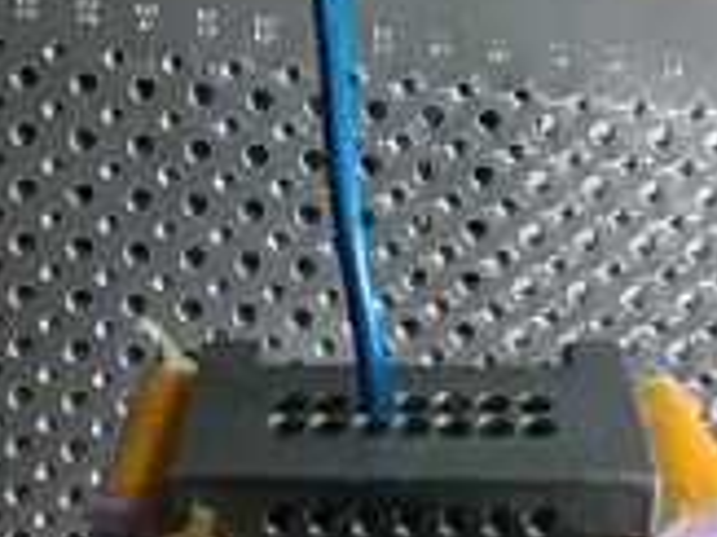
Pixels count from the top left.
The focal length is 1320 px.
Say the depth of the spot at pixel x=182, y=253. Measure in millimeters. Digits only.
477
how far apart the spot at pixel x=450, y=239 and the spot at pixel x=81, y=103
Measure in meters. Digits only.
0.138
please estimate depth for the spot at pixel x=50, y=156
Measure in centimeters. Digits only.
46.5
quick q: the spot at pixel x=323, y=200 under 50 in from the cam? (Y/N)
Y
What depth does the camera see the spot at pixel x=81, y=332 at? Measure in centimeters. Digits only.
48.8
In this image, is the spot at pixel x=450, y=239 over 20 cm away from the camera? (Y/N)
Y
